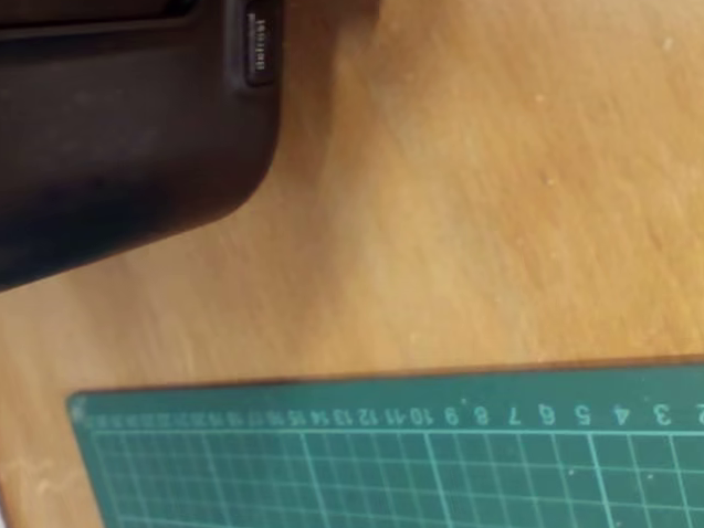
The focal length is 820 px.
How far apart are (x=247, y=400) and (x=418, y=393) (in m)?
0.104

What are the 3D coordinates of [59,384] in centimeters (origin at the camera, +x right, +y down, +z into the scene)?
(-18.9, 7.8, 51.2)

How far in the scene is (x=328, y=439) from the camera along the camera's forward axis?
38.6 cm

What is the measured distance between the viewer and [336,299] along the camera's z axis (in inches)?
14.35

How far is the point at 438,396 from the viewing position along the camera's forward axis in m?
0.345

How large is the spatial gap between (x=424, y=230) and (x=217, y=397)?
0.162m

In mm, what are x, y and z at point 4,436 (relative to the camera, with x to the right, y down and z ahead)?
(-249, 124, 568)

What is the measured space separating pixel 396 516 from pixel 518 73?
20.2 cm

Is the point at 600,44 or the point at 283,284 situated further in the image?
the point at 283,284

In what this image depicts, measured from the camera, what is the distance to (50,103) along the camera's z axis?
0.220 m

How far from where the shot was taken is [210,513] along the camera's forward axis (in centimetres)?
45.1

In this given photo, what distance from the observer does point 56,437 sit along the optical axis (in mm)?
527

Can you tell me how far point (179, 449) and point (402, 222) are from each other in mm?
207

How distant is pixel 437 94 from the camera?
314 millimetres

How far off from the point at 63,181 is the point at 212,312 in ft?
0.621

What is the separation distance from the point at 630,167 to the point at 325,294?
0.467ft

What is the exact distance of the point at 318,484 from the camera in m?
0.397

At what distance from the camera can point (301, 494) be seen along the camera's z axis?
406 mm

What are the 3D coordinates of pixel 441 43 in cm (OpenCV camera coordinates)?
(3.3, -8.1, 30.8)

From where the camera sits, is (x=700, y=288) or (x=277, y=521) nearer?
(x=700, y=288)
